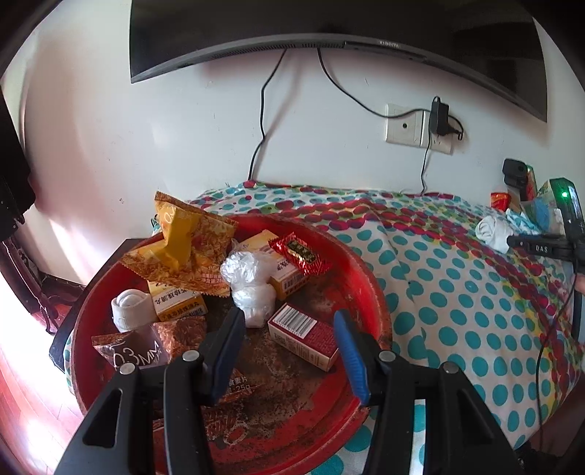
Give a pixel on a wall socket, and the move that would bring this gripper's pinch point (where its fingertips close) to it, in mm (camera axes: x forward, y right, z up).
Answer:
(416, 128), offset (235, 272, 297)

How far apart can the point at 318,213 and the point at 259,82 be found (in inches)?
11.82

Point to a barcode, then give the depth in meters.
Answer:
[294, 320], 0.181 meters

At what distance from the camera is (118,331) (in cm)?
19.4

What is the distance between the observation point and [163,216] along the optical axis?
22.1 cm

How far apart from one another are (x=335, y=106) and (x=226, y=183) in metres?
0.302

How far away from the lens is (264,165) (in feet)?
1.547

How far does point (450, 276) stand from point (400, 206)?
0.673 feet

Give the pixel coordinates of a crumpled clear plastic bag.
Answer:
(248, 285)

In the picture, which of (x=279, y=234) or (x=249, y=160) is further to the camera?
(x=249, y=160)

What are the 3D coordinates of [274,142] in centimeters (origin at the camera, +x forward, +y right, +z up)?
(43.8, -3.1, 23.3)

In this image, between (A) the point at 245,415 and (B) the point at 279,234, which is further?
(B) the point at 279,234

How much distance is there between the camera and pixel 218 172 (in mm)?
488

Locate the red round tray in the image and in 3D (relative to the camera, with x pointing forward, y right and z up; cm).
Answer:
[370, 291], at (19.8, 7.6, -3.7)

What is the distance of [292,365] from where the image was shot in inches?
6.97

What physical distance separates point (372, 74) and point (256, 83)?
0.235m

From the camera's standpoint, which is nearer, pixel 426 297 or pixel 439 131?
pixel 426 297

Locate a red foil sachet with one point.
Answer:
[299, 253]

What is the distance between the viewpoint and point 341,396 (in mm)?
150

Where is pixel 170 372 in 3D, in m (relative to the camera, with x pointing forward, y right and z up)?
(0.061, -0.041, -0.041)

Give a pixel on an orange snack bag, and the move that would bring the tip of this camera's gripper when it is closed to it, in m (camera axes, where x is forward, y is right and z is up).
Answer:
(182, 248), offset (0.069, -0.101, 0.038)

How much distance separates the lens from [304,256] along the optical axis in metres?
0.218

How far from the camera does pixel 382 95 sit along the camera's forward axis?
1.122 ft
